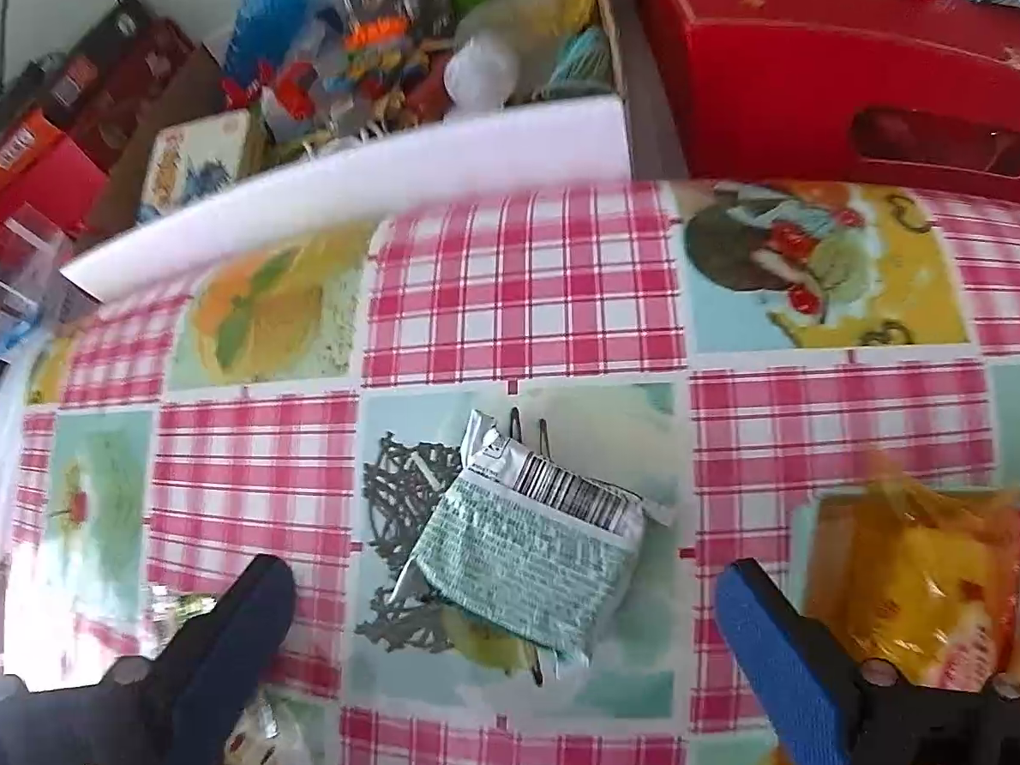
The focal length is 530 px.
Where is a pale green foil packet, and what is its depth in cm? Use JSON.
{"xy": [535, 545], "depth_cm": 14.8}
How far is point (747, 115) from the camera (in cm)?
21.9
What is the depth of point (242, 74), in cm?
36.5
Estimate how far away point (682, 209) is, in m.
0.19
